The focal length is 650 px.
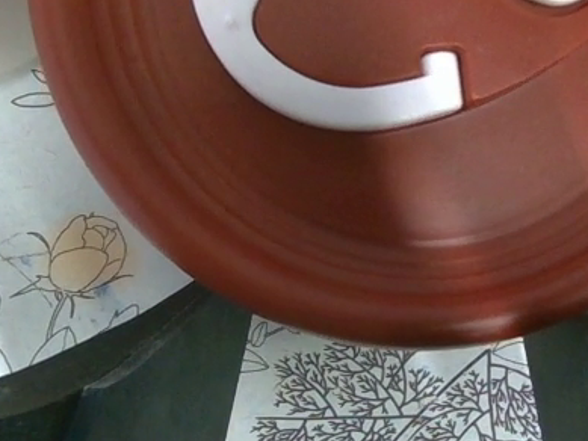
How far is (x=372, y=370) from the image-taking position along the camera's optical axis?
0.155 m

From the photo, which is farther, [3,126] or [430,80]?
[3,126]

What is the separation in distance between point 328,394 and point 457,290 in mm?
73

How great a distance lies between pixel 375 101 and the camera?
0.091 m

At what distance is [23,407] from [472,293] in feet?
0.186

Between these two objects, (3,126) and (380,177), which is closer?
(380,177)

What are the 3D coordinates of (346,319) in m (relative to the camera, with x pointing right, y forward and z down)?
(0.008, 0.091, 0.014)

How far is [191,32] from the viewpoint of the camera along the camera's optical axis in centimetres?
9.4

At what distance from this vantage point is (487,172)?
0.298 feet

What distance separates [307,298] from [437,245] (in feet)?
0.065

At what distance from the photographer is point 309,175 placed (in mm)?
93

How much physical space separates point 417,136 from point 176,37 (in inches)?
1.45

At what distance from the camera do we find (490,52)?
8.9cm

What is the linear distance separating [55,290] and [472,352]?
0.098 meters

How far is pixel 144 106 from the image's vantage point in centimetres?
9.4

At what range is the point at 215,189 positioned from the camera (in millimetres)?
93

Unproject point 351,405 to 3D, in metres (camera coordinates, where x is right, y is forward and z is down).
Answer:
(0.014, 0.155, 0.044)

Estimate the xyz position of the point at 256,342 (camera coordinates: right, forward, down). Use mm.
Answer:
(-8, 156, 28)

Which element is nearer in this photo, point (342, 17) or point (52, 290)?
point (342, 17)

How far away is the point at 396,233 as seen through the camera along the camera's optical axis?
9.2cm

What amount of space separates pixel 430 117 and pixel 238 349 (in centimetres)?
7.3
